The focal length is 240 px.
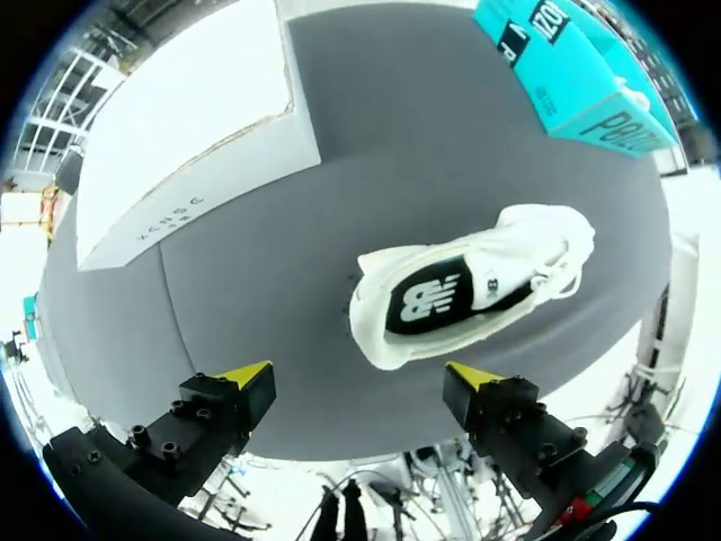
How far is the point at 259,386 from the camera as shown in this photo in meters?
0.086

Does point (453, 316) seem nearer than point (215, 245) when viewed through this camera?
Yes

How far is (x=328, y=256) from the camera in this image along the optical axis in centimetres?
23.8

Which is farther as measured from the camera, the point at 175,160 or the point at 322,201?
the point at 322,201

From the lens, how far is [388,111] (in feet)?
0.718

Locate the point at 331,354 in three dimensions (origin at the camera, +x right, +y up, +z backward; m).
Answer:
(-0.032, -0.085, -0.250)

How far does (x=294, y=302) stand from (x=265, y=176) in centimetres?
13.6

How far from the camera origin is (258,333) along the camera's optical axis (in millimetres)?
250

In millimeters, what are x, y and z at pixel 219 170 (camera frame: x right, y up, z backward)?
(-123, 92, -166)

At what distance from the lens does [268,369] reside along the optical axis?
0.316 ft

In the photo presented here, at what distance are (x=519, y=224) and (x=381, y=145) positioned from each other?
0.158 m

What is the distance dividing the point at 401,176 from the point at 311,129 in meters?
0.107

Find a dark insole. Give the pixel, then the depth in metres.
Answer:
(434, 308), 0.197 metres

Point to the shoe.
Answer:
(466,295)

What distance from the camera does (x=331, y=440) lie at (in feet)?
0.873

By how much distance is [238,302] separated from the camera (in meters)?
0.247

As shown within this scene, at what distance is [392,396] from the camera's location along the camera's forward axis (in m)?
0.255

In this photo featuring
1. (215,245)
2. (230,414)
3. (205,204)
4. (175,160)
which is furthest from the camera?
(215,245)

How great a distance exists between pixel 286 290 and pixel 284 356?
0.257 ft
